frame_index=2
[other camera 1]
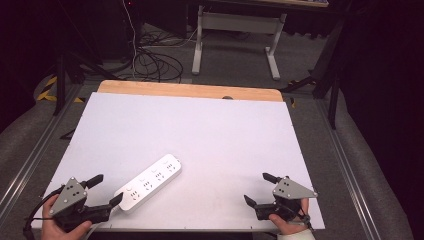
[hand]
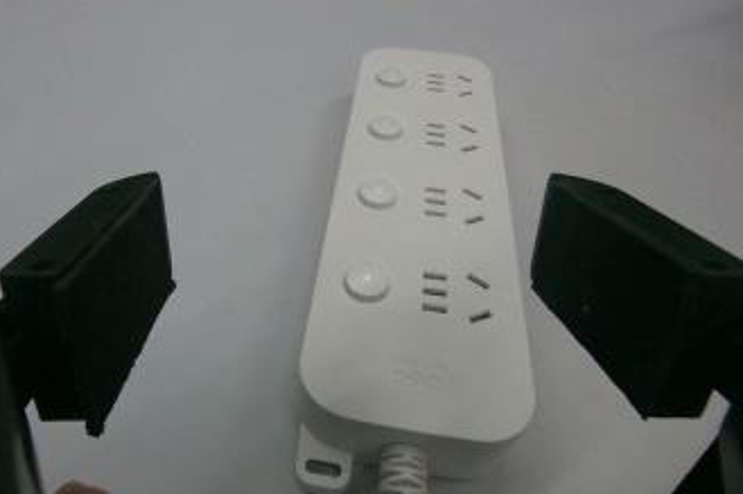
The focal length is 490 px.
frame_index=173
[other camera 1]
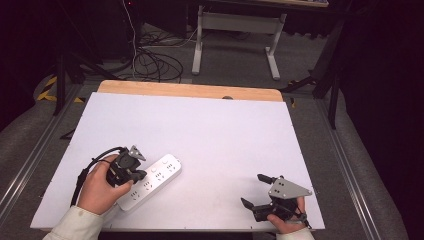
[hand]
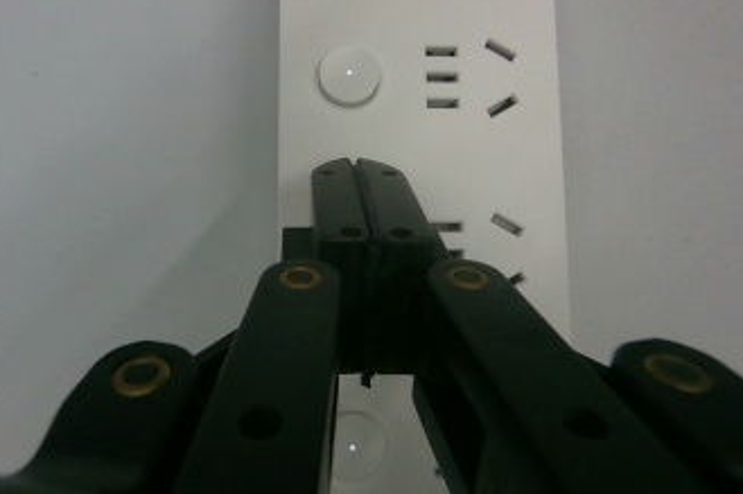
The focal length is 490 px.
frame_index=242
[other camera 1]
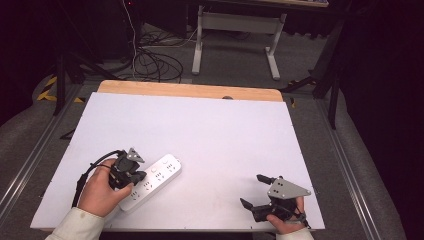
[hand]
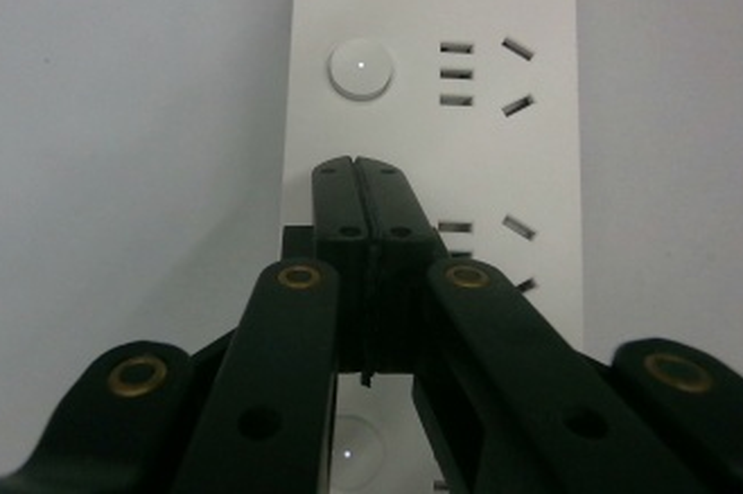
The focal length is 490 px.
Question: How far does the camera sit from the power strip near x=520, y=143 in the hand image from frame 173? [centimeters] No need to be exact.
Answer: 12cm

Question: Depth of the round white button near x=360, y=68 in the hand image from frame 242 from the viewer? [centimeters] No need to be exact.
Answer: 11cm

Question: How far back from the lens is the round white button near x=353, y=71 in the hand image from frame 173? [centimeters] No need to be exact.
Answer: 12cm

